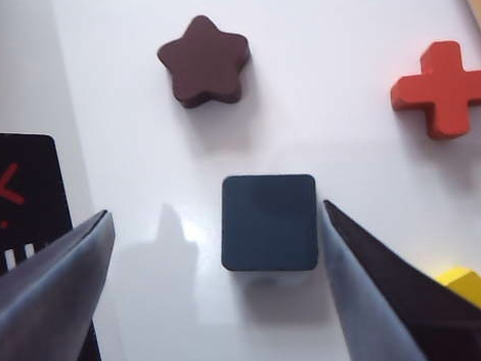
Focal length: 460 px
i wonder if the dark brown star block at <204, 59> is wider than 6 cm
no
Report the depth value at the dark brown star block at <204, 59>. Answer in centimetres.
It's 16.6 cm away.
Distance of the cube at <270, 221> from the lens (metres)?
Close to 0.155 m.
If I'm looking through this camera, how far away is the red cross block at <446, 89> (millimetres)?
The camera is 157 mm from the red cross block at <446, 89>.
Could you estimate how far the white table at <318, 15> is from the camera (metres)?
It's 0.176 m away.
